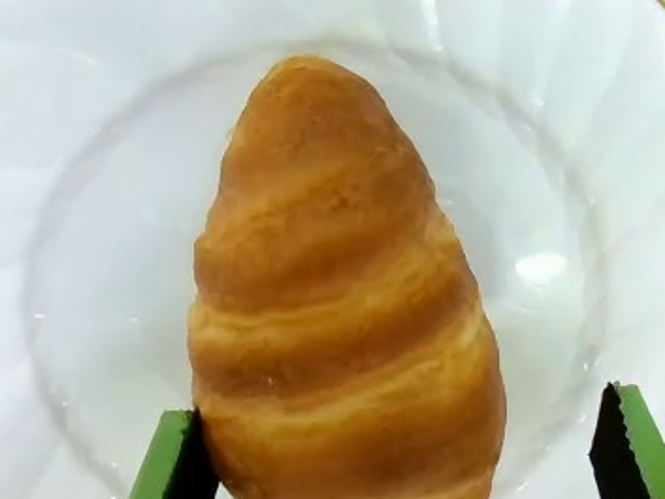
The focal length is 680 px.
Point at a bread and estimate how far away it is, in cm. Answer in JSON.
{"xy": [345, 356], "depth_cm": 12.0}
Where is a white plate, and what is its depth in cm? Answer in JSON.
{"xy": [53, 166], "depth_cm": 13.7}
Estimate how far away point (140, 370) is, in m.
0.158
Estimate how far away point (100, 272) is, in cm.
14.8
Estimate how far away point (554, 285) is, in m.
0.164
